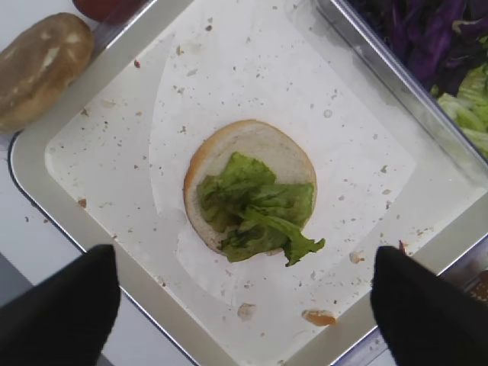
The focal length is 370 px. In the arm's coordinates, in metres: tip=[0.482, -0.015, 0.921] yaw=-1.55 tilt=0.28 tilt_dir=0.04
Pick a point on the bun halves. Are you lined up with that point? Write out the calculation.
Bun halves: at (263, 149)
Where the gripper would land: (245, 207)
Offset right in the image: about 0.013 m
Offset up in the image: about 0.036 m
Image right, in the arm's axes = (cos(yaw), sin(yaw)) = (cos(-1.55), sin(-1.55)) = (0.021, -1.000)
Image up, in the arm's axes = (-sin(yaw), cos(yaw)) = (1.000, 0.021)
Move = offset right * image right + offset up * image up = 0.013 * (0.021, -1.000) + 0.036 * (1.000, 0.021) = (0.036, -0.012) m
New position = tip + move = (0.482, -0.015) + (0.036, -0.012) = (0.518, -0.027) m
Length of the move = sqrt(0.036^2 + (-0.012)^2) = 0.038 m
Lined up (within 0.02 m)? 0.038 >= 0.02, so no
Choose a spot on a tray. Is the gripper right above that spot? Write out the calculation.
Tray: at (69, 221)
Where the gripper would land: (245, 207)
Offset right in the image: about -0.117 m
Offset up in the image: about -0.014 m
Image right, in the arm's axes = (cos(yaw), sin(yaw)) = (cos(-1.55), sin(-1.55)) = (0.021, -1.000)
Image up, in the arm's axes = (-sin(yaw), cos(yaw)) = (1.000, 0.021)
Move = offset right * image right + offset up * image up = -0.117 * (0.021, -1.000) + (-0.014) * (1.000, 0.021) = (-0.016, 0.117) m
New position = tip + move = (0.482, -0.015) + (-0.016, 0.117) = (0.466, 0.102) m
Length of the move = sqrt((-0.016)^2 + 0.117^2) = 0.118 m
Lined up (within 0.02 m)? 0.118 >= 0.02, so no
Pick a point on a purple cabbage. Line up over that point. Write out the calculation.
Purple cabbage: at (427, 34)
Where the gripper would land: (245, 207)
Offset right in the image: about 0.113 m
Offset up in the image: about 0.108 m
Image right, in the arm's axes = (cos(yaw), sin(yaw)) = (cos(-1.55), sin(-1.55)) = (0.021, -1.000)
Image up, in the arm's axes = (-sin(yaw), cos(yaw)) = (1.000, 0.021)
Move = offset right * image right + offset up * image up = 0.113 * (0.021, -1.000) + 0.108 * (1.000, 0.021) = (0.110, -0.111) m
New position = tip + move = (0.482, -0.015) + (0.110, -0.111) = (0.592, -0.126) m
Length of the move = sqrt(0.110^2 + (-0.111)^2) = 0.156 m
Lined up before moving (within 0.02 m)? 0.156 >= 0.02, so no
